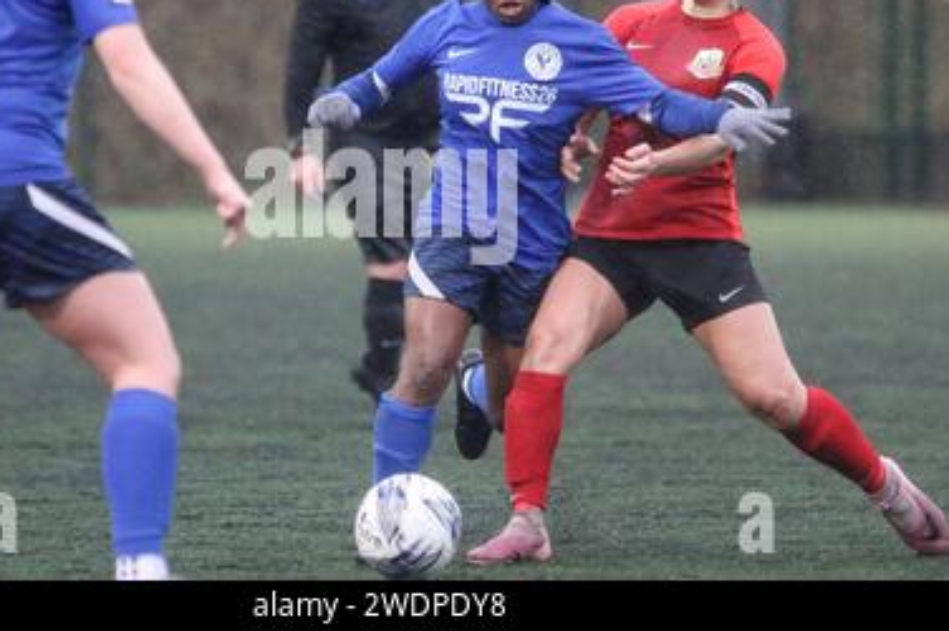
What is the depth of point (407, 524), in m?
12.117
